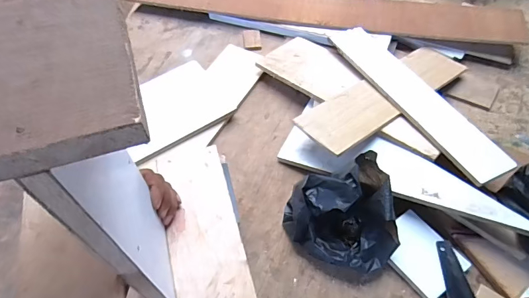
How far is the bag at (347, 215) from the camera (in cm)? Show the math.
Endpoints: (361, 152), (361, 281)
Real size ≈ 22.5 cm
Size in pixels = 281 - 152 = 129 px
Focal length ≈ 380 px
Distance from the camera = focal length * real size / size in pixels = 380 * 22.5 / 129 = 66.3 cm
